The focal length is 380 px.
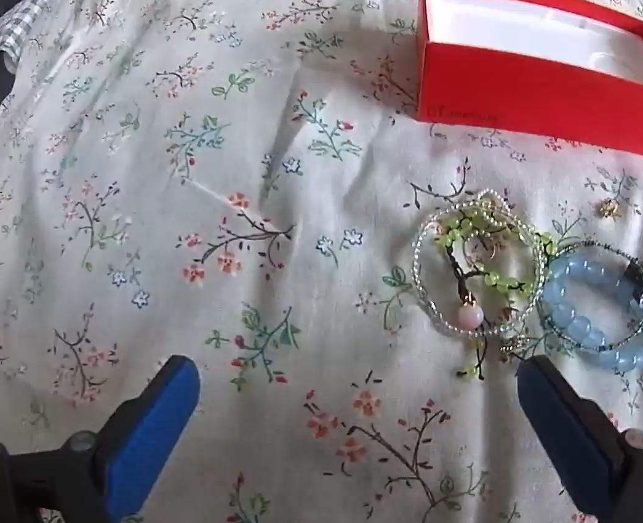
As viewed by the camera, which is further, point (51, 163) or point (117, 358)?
point (51, 163)

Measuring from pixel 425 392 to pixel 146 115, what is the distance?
0.24m

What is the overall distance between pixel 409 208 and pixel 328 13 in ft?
0.60

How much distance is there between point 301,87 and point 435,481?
21.6 cm

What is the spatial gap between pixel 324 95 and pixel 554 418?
0.645 ft

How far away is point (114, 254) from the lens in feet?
0.61

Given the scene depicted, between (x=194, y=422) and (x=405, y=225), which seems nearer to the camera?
(x=194, y=422)

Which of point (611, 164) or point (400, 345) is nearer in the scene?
point (400, 345)

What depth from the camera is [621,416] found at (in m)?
0.12

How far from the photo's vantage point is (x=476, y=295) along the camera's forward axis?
0.16 m

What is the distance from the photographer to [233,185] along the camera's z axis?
193 millimetres

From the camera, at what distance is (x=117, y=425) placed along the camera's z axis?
0.07 meters

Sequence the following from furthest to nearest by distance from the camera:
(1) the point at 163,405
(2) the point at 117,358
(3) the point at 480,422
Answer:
(2) the point at 117,358 → (3) the point at 480,422 → (1) the point at 163,405

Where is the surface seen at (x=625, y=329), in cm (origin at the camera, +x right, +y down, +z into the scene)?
(14.9, 3.6, 14.1)

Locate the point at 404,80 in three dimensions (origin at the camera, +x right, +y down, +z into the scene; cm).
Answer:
(5.0, -11.4, 21.4)

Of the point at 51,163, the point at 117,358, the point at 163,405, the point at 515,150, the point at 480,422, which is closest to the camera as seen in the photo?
the point at 163,405

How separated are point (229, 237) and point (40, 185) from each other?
192 millimetres

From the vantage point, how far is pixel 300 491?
13.0 centimetres

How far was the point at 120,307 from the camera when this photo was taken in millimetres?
172

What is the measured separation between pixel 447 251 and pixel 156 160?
17.4cm

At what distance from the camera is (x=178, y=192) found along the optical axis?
19.6cm

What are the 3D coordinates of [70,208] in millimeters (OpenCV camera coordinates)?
(-169, -34, 211)

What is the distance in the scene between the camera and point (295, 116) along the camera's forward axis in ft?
0.66
